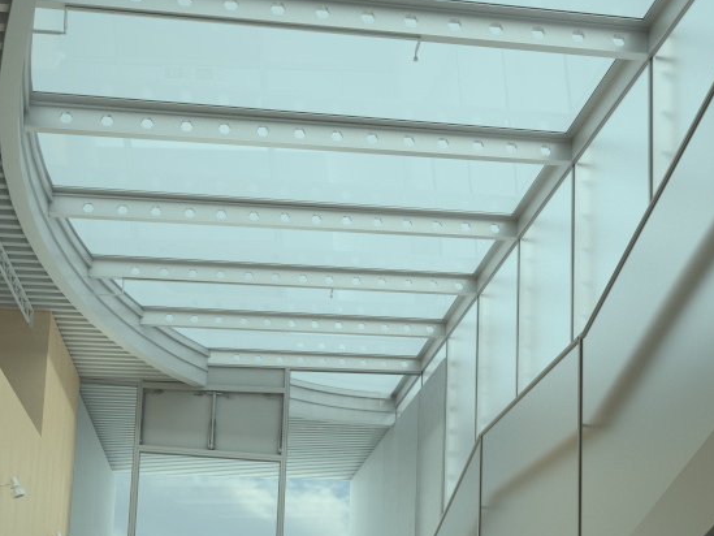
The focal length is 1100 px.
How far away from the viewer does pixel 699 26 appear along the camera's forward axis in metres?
7.59

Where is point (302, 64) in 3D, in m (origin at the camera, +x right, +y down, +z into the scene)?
(-0.38, -1.44, 8.96)

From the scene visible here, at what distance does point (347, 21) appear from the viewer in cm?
814

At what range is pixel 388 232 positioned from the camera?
1140cm

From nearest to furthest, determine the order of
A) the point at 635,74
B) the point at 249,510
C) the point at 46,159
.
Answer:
1. the point at 635,74
2. the point at 46,159
3. the point at 249,510

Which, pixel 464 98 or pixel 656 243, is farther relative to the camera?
pixel 464 98

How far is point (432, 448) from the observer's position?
14786 mm

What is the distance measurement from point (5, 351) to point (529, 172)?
19.7ft

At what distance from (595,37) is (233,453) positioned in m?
8.86

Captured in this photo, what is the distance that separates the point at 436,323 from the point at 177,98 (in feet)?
20.3

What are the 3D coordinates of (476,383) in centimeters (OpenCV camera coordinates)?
(136, 129, 1275)

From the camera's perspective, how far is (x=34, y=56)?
29.2ft

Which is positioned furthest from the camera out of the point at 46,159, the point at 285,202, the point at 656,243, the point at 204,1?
the point at 285,202

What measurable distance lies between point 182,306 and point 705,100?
37.5 feet

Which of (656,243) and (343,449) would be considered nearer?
(656,243)

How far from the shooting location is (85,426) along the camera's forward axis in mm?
15355

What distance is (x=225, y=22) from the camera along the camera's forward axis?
8.00 metres

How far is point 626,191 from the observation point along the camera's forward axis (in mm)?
8545

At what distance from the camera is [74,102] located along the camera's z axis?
948cm

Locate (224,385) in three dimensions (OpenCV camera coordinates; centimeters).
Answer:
(-186, 165, 1581)

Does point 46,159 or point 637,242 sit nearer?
point 637,242

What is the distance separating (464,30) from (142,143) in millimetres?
3252

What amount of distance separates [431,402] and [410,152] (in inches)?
240
